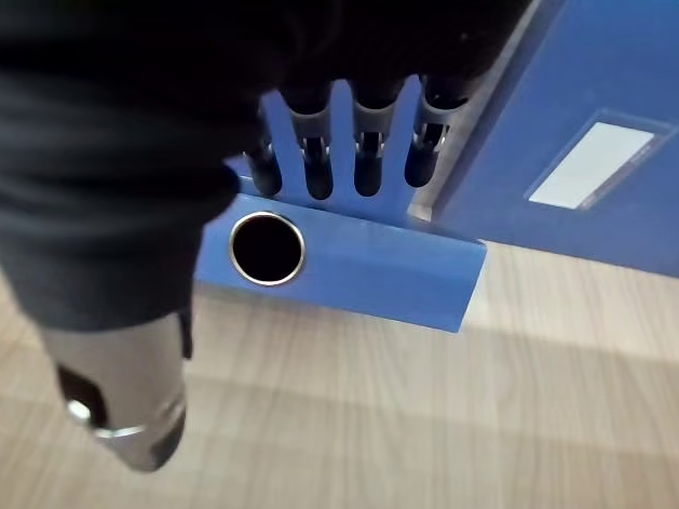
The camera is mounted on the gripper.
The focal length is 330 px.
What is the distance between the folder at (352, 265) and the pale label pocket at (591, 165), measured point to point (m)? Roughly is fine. 0.20 metres
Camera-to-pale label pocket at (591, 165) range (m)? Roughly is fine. 0.24 metres
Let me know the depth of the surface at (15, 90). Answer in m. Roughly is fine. 0.04 metres
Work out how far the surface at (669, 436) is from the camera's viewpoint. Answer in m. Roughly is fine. 0.30 metres
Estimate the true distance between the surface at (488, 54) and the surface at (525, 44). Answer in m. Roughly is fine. 0.17 metres
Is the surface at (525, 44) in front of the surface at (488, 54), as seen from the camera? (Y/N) N
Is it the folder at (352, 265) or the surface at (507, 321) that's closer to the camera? the folder at (352, 265)
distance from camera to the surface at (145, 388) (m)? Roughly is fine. 0.07 metres
